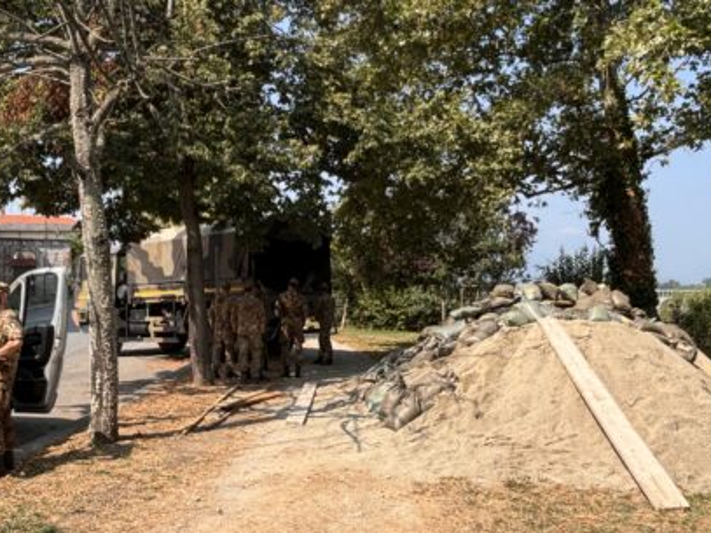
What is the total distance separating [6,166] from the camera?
11549 mm

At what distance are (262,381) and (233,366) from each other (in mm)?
641

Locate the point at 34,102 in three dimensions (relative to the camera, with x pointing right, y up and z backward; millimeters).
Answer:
(-4641, 2371, -12116)

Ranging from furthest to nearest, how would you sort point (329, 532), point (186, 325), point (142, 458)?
1. point (186, 325)
2. point (142, 458)
3. point (329, 532)

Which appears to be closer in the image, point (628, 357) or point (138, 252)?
point (628, 357)

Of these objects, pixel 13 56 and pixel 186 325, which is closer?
pixel 13 56

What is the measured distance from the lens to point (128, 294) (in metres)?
20.2

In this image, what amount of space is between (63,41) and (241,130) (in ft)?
10.4

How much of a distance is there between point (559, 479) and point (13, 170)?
8.63m

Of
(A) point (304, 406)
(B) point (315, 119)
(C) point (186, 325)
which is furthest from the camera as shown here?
(C) point (186, 325)

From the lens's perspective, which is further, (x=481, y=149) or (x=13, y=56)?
(x=481, y=149)

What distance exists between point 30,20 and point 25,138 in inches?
67.6

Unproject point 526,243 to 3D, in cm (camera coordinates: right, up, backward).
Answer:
(598, 79, -2971)

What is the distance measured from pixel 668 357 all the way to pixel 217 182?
6275mm

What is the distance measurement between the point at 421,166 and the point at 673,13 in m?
4.08

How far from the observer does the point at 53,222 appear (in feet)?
231

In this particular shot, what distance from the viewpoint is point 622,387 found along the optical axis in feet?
27.5

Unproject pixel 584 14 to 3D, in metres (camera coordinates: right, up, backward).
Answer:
(3.54, 3.90, -13.20)

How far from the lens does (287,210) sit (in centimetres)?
1209

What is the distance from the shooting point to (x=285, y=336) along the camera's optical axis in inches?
594

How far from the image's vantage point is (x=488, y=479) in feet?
23.0

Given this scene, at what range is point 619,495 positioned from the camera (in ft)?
21.8

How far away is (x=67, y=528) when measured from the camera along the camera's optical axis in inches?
228
